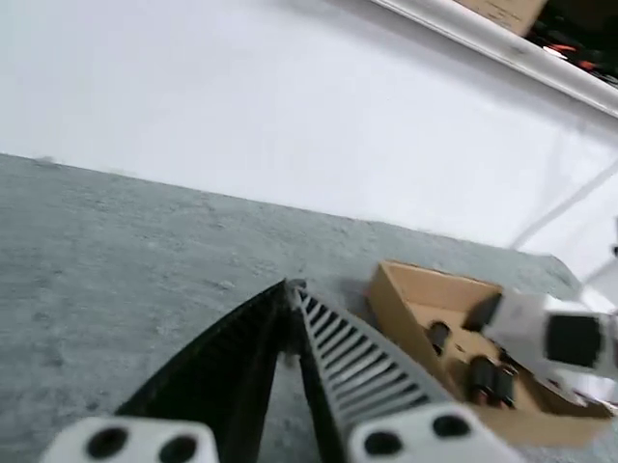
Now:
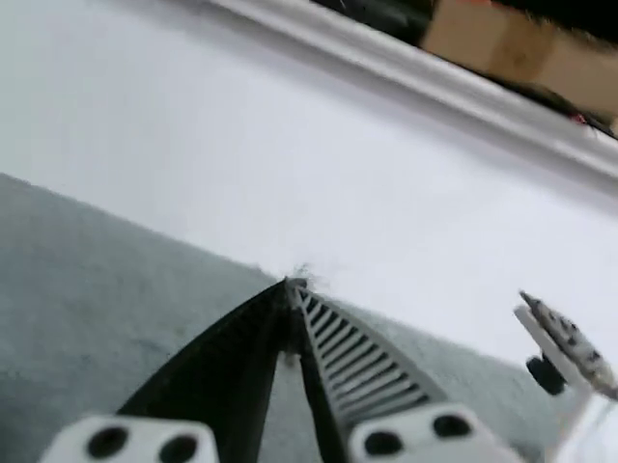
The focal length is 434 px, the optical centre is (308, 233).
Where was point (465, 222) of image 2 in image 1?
[287, 90]
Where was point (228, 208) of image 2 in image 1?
[5, 104]
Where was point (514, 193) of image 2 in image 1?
[329, 54]
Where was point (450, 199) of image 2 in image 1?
[267, 66]
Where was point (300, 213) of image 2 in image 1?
[101, 100]
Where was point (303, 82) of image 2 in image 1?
out of view
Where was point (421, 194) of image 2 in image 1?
[236, 63]
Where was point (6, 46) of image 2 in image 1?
out of view
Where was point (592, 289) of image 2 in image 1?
[408, 143]
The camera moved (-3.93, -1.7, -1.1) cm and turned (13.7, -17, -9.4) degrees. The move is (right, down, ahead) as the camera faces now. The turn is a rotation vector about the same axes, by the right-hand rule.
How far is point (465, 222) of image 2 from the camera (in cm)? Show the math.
In image 1: (287, 90)
Lens distortion: small
Without the rotation = (287, 90) rotated by (-13.7, 17, 9.4) degrees = (431, 205)
Shift in x = 431 - 465 = -34 px
Pixels from centre = 431 - 308 = 123 px
Depth = (focal length * move right - pixels from centre * move ahead) / shift = (434 * (-3.93) - 123 * (-1.1)) / (-34) = (-1705.62 - (-135.3)) / (-34) = -1570.32 / (-34) = 46.2 cm
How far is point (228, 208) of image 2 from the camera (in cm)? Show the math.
In image 1: (5, 104)
Lens distortion: small
Without the rotation = (5, 104) rotated by (-13.7, 17, 9.4) degrees = (188, 191)
Shift in x = 188 - 228 = -40 px
Pixels from centre = 188 - 308 = -120 px
Depth = (focal length * move right - pixels from centre * move ahead) / shift = (434 * (-3.93) - (-120) * (-1.1)) / (-40) = (-1705.62 - 132) / (-40) = -1837.62 / (-40) = 45.9 cm
